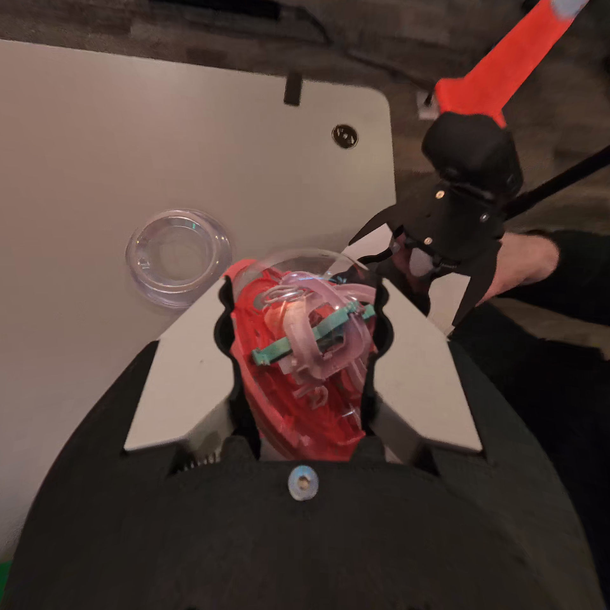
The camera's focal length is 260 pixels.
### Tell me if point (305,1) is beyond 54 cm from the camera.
Yes

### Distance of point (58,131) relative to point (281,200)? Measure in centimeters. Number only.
24.8

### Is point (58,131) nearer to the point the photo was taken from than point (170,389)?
No

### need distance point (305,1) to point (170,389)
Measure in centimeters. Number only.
188.5

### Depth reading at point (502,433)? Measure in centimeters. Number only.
6.1

